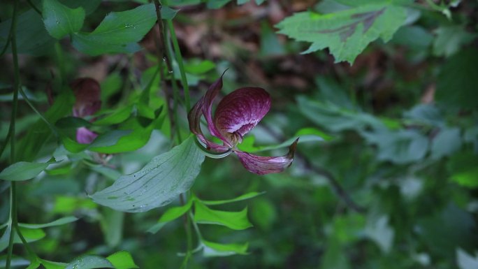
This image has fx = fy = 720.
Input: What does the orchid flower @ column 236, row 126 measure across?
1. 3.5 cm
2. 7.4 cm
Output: 2
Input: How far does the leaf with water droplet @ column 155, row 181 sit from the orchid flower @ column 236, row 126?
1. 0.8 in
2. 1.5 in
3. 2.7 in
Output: 3
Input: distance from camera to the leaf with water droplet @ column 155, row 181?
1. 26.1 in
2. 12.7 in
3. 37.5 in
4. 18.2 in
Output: 4
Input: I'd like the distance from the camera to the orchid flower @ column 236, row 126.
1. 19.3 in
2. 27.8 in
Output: 1
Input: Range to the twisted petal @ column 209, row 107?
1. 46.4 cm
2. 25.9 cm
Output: 1
